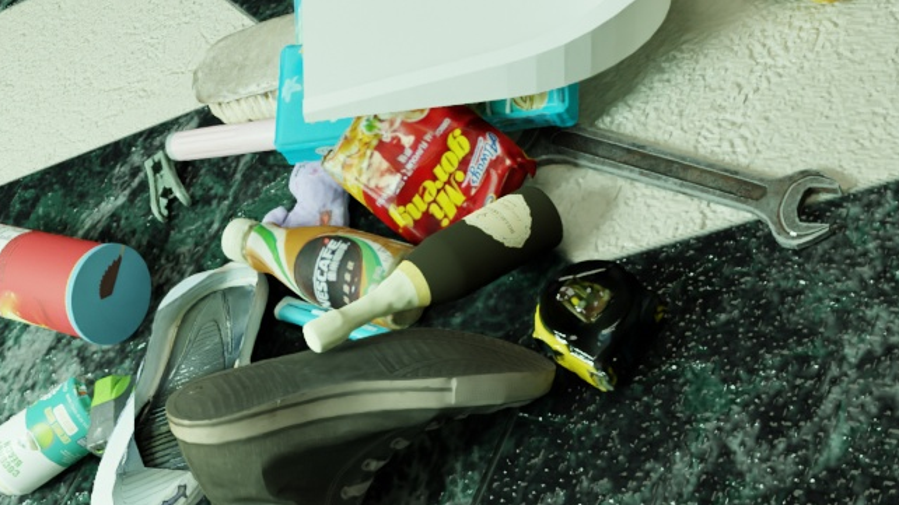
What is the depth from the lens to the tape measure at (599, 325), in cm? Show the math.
Edges: (544, 286), (645, 350)
True size parallel to the image plane ≈ 7.3 cm
Size in the image = √((645 - 544)² + (350 - 286)²) = 120 px
Focal length ≈ 1280 px
Distance from the camera = focal length · true size / size in the image = 1280 · 7.3 / 120 = 77.9 cm
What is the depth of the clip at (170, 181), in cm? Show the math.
Edges: (162, 149), (188, 206)
True size parallel to the image plane ≈ 5.4 cm
Size in the image = √((188 - 162)² + (206 - 149)²) = 63 px
Distance from the camera = focal length · true size / size in the image = 1280 · 5.4 / 63 = 109.7 cm
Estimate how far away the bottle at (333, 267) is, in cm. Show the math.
Edges: (222, 232), (421, 315)
True size parallel to the image plane ≈ 15.2 cm
Size in the image = √((421 - 222)² + (315 - 232)²) = 216 px
Distance from the camera = focal length · true size / size in the image = 1280 · 15.2 / 216 = 90.1 cm
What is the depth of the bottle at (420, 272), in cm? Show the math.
Edges: (307, 343), (555, 207)
True size parallel to the image plane ≈ 18.0 cm
Size in the image = √((555 - 307)² + (343 - 207)²) = 283 px
Distance from the camera = focal length · true size / size in the image = 1280 · 18.0 / 283 = 81.4 cm
